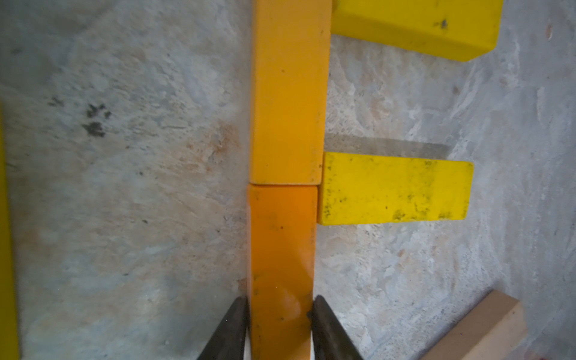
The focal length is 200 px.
Measured across, the yellow wooden bar at [395, 192] comes to 2.8 cm.
The distance from the camera to the yellow wooden bar at [395, 192] comes out to 9.3 cm.
The estimated distance from the yellow wooden bar at [395, 192] to the flat orange wooden bar at [282, 250] is 5.8 cm.
